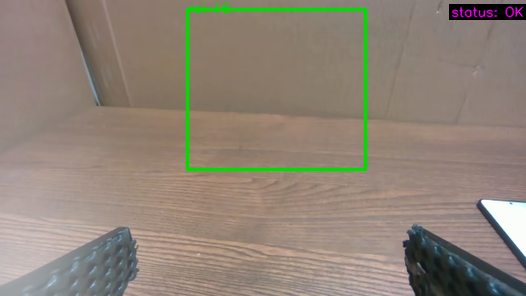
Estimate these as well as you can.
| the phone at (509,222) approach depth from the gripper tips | 17.4 cm |
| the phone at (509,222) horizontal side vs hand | right |
